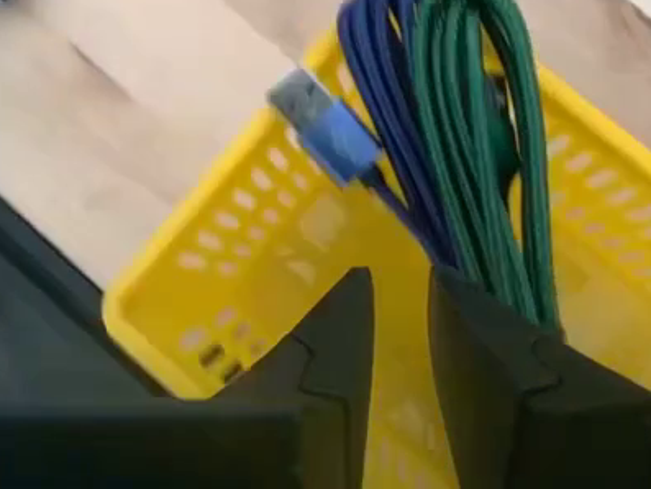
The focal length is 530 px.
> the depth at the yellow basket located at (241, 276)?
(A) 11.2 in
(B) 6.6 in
B
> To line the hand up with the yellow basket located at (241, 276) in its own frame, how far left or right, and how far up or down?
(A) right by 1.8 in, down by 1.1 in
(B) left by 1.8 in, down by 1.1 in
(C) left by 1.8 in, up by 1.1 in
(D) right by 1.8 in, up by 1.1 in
B
